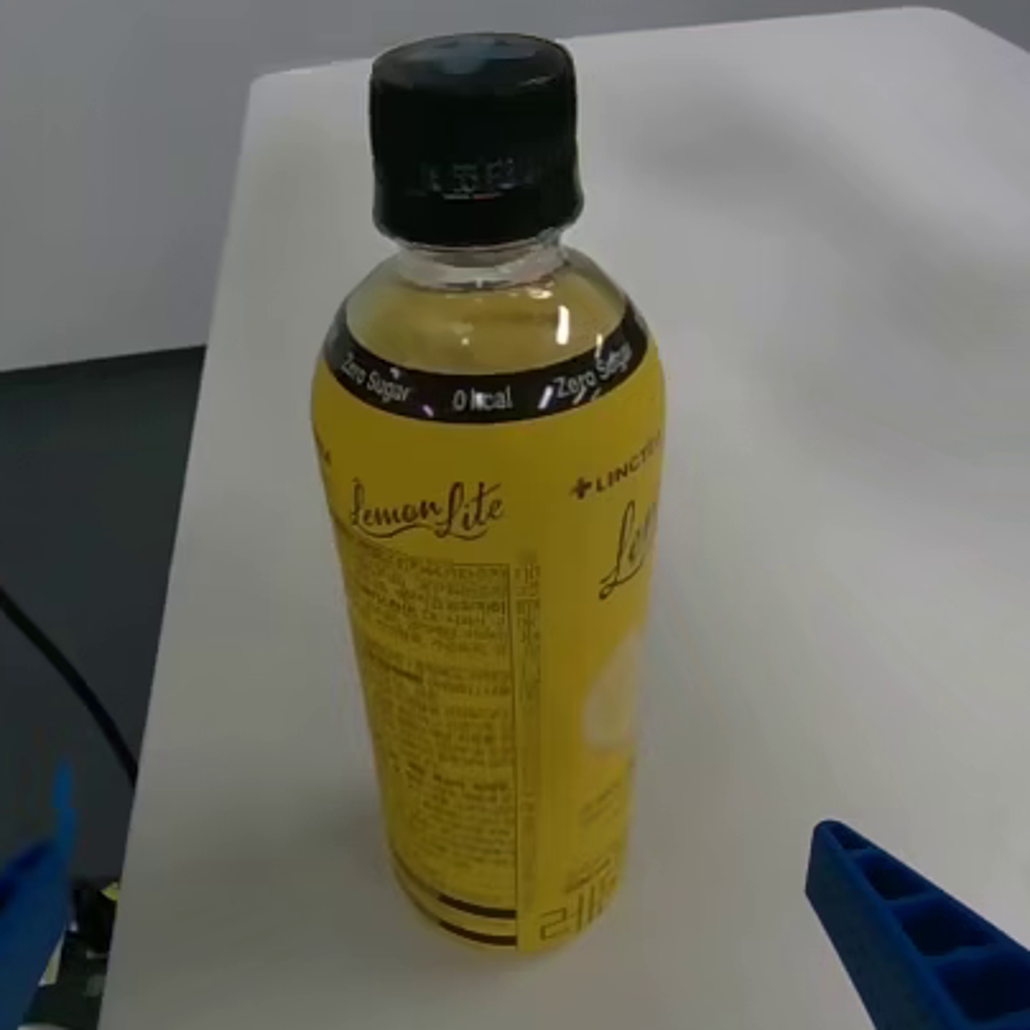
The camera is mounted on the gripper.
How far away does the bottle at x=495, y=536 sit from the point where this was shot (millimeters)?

160 mm

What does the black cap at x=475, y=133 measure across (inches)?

1.2 in

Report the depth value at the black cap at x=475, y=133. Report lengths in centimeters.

13.5 cm

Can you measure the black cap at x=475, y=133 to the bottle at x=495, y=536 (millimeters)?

59 mm

